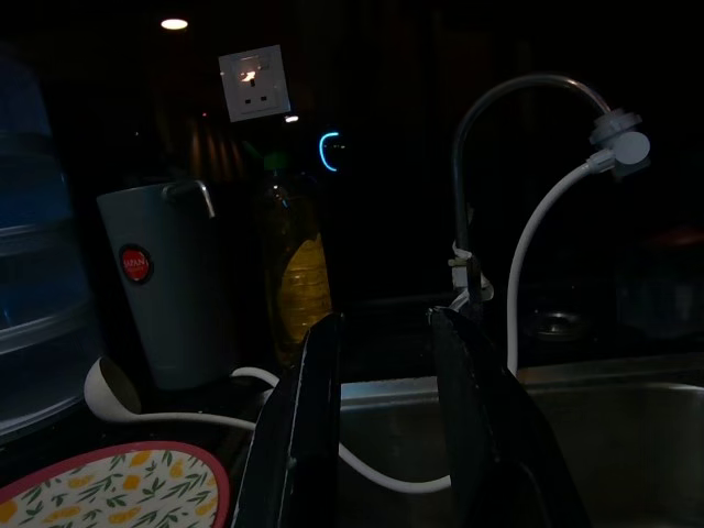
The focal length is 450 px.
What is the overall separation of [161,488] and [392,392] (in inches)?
9.42

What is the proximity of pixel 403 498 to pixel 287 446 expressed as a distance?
46.1cm

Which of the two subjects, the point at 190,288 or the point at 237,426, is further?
the point at 190,288

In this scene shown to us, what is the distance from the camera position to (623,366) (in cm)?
45.0

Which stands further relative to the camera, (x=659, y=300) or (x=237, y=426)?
(x=659, y=300)

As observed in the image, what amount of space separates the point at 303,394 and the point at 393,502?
45.7cm

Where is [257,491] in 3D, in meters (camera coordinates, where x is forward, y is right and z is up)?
(0.062, -0.013, -0.034)

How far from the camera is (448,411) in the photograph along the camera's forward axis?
90 mm

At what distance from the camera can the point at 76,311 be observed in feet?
1.599

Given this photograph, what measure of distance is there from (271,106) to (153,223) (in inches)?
7.93

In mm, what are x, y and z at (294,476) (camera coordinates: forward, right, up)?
(61, -8, -31)

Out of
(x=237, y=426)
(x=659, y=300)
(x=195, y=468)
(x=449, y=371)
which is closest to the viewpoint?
(x=449, y=371)

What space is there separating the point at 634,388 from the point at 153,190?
52.2 cm

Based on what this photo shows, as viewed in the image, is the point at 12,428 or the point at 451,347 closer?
the point at 451,347

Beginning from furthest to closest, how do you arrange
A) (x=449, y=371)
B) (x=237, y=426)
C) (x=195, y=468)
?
(x=237, y=426)
(x=195, y=468)
(x=449, y=371)

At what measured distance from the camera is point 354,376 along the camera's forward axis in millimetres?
489

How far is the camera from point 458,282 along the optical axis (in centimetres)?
48.5

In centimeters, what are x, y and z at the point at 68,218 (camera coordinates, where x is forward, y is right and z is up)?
(50.2, -32.1, 4.0)

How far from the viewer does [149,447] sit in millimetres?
353

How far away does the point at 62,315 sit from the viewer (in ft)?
1.549

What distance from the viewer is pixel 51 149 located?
0.522 m

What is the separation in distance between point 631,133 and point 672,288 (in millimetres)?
203

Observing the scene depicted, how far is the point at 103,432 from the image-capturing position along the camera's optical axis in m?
0.429
